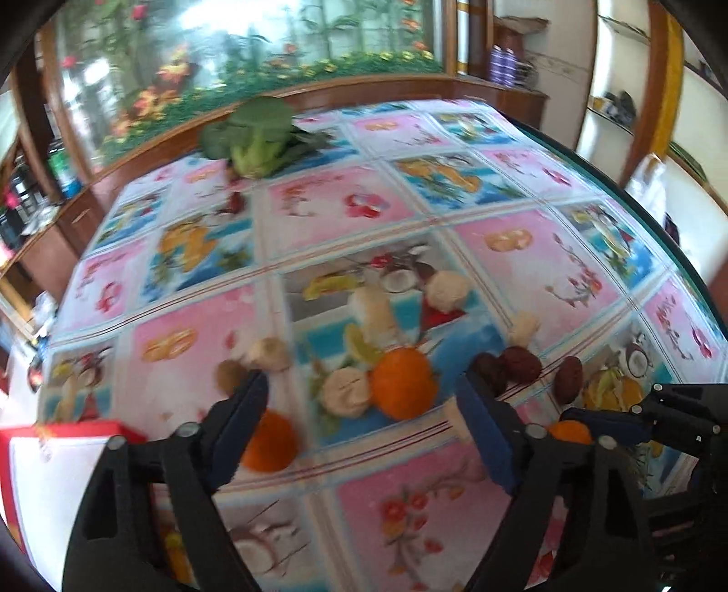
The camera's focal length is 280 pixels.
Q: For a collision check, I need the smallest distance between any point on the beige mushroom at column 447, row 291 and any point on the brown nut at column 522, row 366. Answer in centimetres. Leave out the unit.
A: 4
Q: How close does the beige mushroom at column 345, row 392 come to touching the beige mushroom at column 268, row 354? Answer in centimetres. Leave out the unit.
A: 3
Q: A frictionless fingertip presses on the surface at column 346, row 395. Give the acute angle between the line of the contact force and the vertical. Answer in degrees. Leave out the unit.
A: 19
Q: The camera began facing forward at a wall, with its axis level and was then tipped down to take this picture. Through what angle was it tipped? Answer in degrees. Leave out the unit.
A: 52
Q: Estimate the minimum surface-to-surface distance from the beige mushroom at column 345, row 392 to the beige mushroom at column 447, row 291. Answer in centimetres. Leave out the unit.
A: 7
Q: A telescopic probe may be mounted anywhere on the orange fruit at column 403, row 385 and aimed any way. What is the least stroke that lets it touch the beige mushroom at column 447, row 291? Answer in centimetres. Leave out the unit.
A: 5
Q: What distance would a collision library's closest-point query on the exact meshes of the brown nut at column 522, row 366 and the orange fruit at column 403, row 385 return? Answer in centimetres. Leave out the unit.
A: 4
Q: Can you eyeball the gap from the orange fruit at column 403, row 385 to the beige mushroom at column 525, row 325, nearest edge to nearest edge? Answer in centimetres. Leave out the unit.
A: 6
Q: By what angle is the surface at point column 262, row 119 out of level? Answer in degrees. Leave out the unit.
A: 53
